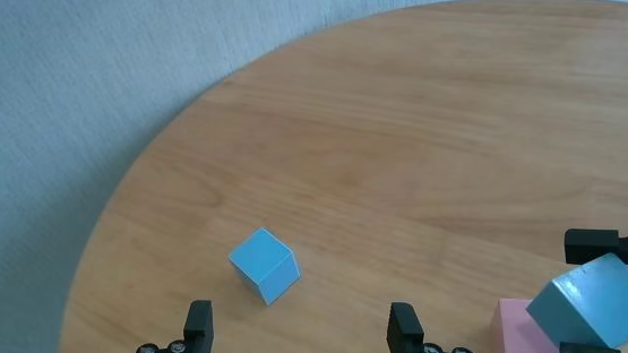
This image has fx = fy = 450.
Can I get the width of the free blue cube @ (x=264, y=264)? About 4.2 centimeters, judging by the image.
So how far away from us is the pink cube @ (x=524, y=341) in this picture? 21.2 centimeters, roughly.
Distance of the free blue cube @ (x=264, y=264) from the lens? Somewhere near 27.3 centimeters.
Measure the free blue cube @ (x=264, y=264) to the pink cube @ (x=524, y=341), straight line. About 14.4 centimeters apart.
